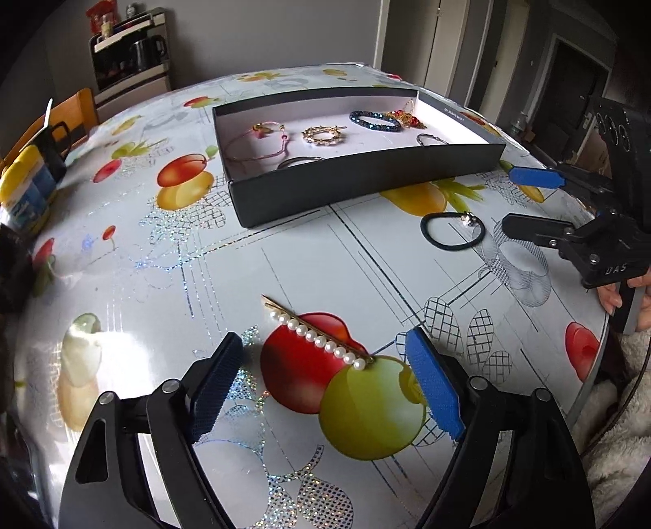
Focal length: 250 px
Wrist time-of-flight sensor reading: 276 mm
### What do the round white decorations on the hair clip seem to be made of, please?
Pearls or pearl-like beads

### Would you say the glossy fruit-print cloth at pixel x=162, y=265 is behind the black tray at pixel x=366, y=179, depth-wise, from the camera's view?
no

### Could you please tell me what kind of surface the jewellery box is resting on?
A table with a fruit-print covering

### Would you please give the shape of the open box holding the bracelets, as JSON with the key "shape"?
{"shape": "rectangular"}

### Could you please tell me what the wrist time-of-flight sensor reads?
The wrist time-of-flight sensor reads 276 mm.

